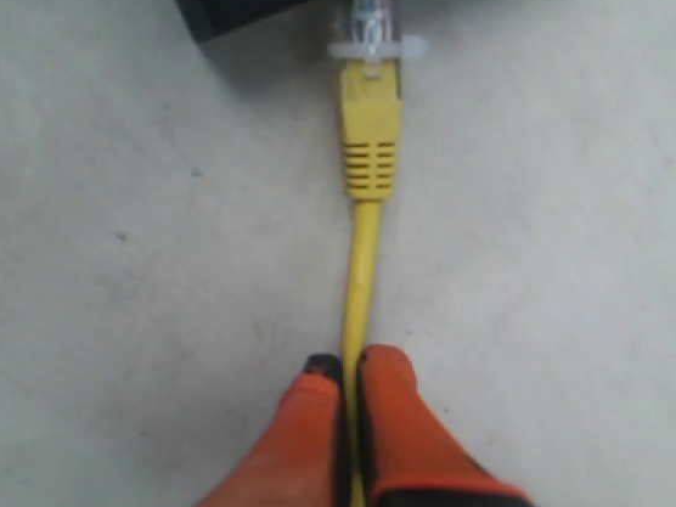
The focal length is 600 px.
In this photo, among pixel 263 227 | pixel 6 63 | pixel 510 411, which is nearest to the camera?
pixel 6 63

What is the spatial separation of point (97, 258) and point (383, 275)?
0.194 feet

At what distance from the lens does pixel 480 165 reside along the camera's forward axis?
137 mm

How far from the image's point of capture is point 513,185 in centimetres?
14.1

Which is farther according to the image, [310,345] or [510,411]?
[510,411]

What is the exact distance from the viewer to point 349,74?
10.6 centimetres

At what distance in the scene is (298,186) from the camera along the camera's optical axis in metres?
0.123

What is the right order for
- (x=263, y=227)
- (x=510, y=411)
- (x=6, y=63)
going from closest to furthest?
(x=6, y=63), (x=263, y=227), (x=510, y=411)

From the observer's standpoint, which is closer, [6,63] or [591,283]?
[6,63]

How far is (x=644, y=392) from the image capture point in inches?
6.81

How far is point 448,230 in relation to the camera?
0.451ft

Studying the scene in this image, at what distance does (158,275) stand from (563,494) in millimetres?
128

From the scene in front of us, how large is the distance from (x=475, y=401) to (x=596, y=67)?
86 millimetres

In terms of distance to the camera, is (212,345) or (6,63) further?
(212,345)

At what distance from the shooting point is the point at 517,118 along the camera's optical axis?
13.8 cm

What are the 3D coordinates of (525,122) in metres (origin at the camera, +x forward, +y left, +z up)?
(0.139, -0.044, 0.031)

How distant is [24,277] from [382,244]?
0.070m

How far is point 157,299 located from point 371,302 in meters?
0.046

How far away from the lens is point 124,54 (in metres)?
0.106

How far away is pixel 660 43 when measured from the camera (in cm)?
14.7

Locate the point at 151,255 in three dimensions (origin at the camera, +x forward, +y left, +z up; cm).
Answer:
(11.5, 3.6, 0.0)

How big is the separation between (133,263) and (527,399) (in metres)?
0.105

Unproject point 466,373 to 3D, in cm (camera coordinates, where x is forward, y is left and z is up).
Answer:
(14.9, -3.2, -3.0)
